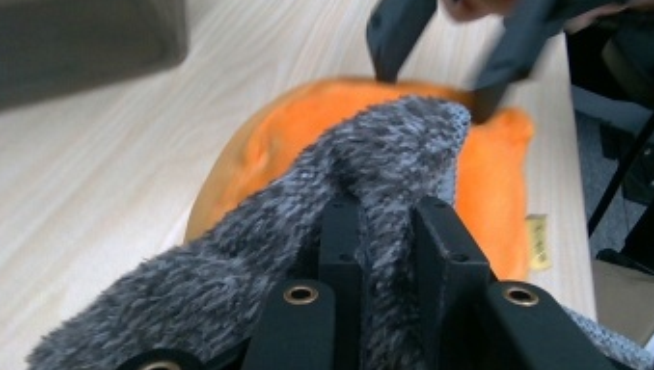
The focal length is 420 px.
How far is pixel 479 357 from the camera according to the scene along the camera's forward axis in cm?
7.0

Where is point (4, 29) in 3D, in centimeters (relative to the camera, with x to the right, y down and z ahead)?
(-16.6, -8.0, 22.7)

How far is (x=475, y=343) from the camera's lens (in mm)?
71

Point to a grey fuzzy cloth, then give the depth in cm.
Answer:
(257, 259), 9.3 cm

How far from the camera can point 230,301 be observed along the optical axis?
86 mm

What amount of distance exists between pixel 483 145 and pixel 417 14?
51mm

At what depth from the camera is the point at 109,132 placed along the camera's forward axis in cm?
26.2

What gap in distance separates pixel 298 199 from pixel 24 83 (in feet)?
0.795

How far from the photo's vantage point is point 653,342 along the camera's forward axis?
12.18 inches

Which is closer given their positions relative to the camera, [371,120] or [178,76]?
[371,120]

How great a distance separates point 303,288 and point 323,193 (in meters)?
0.033

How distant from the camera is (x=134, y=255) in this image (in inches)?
8.33

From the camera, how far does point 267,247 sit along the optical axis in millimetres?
94

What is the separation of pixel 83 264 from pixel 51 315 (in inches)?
1.02

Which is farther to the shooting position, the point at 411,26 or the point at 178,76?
the point at 178,76

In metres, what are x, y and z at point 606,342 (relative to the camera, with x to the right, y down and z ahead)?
(0.052, 0.029, 0.074)

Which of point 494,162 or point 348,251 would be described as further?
point 494,162

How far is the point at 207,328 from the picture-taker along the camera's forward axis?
0.084 m
